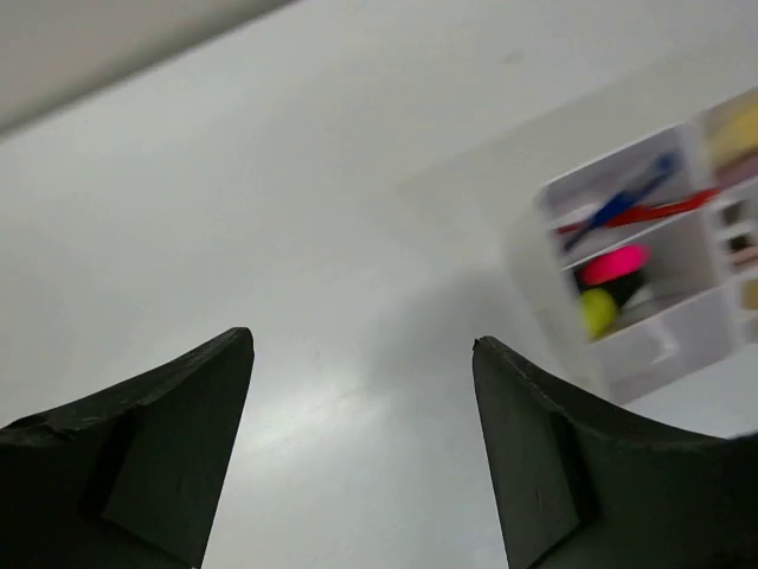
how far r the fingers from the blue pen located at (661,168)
22.8cm
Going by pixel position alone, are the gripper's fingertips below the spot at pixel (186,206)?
yes
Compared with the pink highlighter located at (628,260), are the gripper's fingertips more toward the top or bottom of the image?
bottom
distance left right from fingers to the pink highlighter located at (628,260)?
15.5cm to the right
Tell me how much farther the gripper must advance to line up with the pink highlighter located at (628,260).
11.0cm
